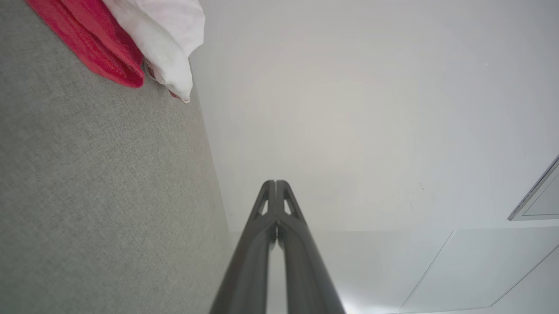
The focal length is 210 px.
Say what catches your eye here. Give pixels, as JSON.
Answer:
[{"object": "garment", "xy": [102, 50]}]

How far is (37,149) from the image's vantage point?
3.94 inches

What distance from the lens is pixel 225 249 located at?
0.38m
